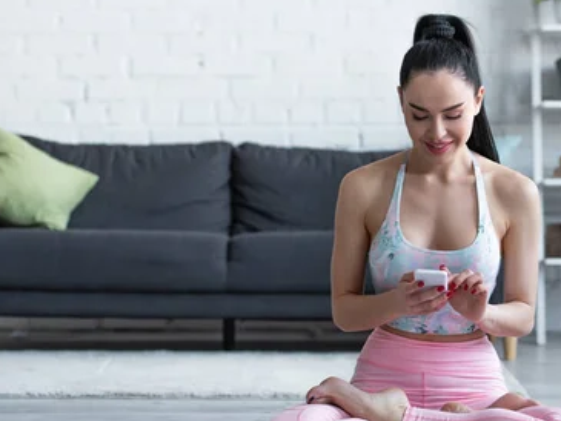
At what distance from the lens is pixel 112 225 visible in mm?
5172

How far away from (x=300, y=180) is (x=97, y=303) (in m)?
0.98

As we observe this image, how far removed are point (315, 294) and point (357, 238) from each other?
74.8 inches

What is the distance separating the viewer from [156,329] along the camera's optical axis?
560cm

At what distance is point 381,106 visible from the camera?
5.58 metres

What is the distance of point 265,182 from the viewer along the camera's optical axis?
5.24 meters

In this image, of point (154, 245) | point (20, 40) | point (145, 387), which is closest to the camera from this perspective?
point (145, 387)

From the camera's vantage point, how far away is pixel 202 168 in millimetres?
5271

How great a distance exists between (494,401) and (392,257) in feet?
1.19

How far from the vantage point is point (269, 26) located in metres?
5.57

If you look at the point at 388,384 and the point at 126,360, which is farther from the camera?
the point at 126,360

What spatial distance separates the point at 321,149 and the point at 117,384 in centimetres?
163

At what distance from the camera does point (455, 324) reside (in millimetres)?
2773

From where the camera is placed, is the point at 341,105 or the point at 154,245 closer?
the point at 154,245

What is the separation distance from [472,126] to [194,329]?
284 cm

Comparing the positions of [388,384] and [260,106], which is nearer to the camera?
[388,384]

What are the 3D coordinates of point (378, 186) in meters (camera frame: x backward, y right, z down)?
(-2.86, 0.21, -0.05)

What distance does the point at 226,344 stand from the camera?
16.2 feet

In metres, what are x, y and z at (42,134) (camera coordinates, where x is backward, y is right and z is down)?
(-5.56, -0.98, -0.31)

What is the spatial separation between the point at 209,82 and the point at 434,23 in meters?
2.79

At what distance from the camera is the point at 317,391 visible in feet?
9.13

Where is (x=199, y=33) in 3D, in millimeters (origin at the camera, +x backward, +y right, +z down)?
(-5567, -336, -732)

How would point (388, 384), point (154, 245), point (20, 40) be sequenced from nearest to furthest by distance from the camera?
point (388, 384) → point (154, 245) → point (20, 40)
